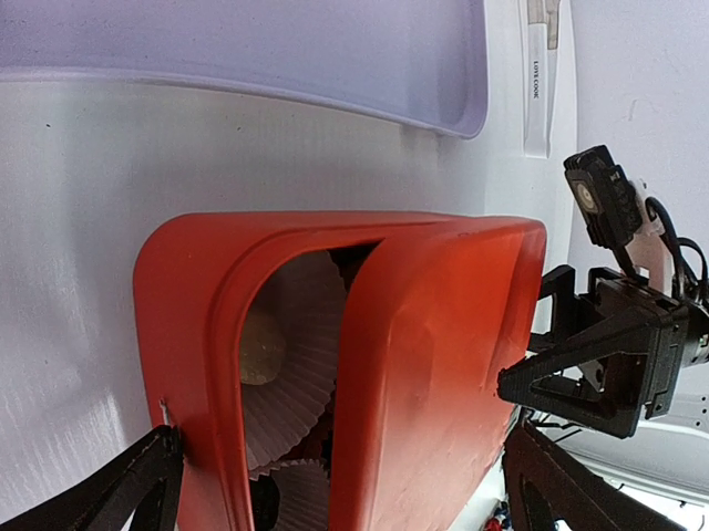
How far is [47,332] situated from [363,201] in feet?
0.457

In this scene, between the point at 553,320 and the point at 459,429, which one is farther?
the point at 553,320

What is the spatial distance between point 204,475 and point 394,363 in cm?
5.8

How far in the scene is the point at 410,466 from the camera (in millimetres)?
112

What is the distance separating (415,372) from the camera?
97 mm

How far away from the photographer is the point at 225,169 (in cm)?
12.0

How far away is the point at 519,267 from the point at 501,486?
0.642 metres

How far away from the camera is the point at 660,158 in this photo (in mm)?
500

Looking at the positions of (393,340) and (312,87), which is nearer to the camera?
(393,340)

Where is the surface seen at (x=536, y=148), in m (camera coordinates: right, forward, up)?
(0.194, 0.335, 0.111)

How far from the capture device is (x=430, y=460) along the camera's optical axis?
0.411 feet

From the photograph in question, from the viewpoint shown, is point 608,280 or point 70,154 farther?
point 608,280

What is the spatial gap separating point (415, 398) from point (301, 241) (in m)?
0.056

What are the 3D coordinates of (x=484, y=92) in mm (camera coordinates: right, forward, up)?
(97, 229, 115)

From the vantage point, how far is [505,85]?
11.33 inches

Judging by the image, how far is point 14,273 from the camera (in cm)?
7.5

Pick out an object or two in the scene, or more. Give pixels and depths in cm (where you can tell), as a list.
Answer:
- white label strip [538, 77]: 31.6 cm
- dark chocolate [264, 503]
- lid [443, 365]: 11.2 cm

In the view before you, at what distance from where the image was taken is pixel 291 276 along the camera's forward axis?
12.3 centimetres
